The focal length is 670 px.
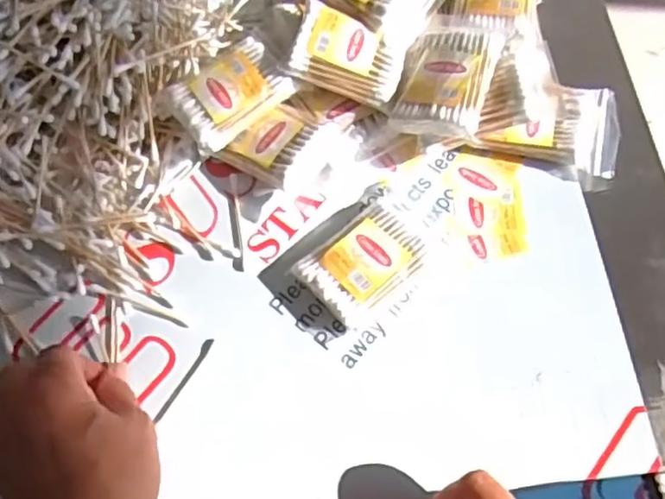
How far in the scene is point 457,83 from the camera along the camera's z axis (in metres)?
0.42

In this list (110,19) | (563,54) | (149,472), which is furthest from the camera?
(563,54)

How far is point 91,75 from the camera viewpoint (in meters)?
0.43

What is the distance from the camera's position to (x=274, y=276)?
0.43 metres

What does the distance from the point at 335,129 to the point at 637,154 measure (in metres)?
0.20

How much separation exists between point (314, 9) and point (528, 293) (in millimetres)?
232

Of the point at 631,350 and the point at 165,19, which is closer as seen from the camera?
the point at 631,350

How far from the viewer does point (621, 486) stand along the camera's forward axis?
36.0cm

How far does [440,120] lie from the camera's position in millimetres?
411

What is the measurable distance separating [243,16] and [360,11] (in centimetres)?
10.8

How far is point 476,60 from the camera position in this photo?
1.394ft

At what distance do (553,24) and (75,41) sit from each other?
340mm

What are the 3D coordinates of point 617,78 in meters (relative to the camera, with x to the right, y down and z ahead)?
(0.199, -0.120, 0.466)

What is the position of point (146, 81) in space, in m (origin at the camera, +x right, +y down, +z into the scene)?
(-0.124, -0.112, 0.444)

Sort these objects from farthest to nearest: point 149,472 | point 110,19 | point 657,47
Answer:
point 657,47 > point 110,19 > point 149,472

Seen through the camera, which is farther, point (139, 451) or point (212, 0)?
point (212, 0)

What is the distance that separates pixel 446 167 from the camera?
44.8cm

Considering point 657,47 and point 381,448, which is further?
point 657,47

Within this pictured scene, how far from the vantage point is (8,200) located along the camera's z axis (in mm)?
444

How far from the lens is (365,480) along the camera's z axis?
0.37m

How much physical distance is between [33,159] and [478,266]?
304 mm

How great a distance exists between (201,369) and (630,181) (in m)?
0.30

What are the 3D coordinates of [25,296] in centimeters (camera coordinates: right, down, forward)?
(-19.7, 3.0, 42.8)
